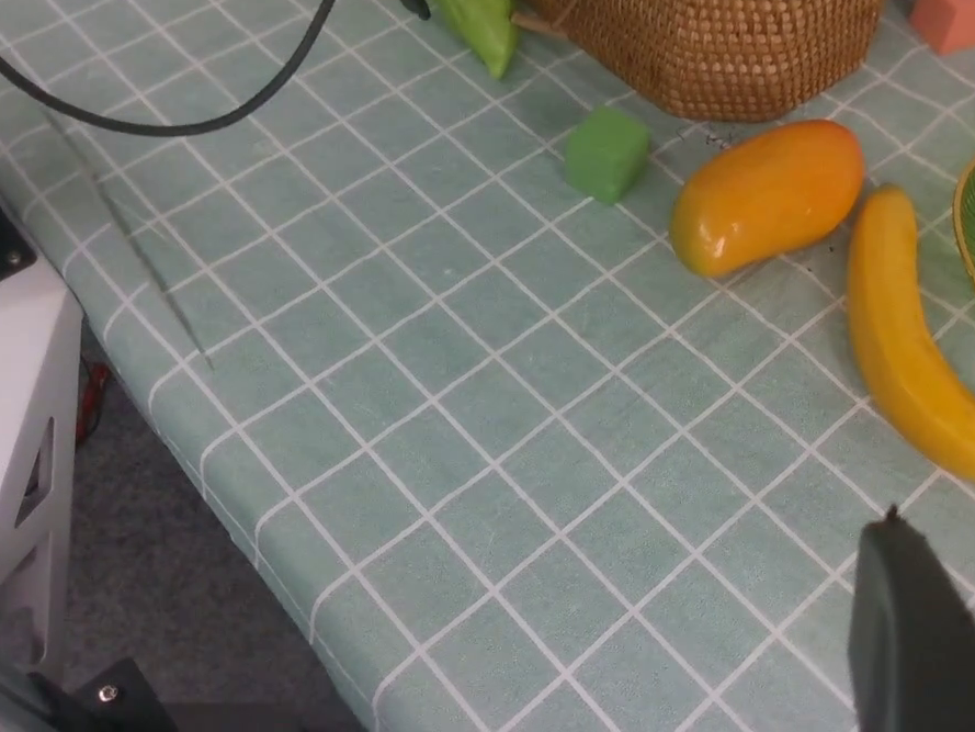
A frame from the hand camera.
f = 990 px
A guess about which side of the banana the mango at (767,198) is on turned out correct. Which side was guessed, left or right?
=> Left
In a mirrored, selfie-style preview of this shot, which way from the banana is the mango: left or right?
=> Right
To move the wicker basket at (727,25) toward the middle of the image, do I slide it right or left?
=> Left
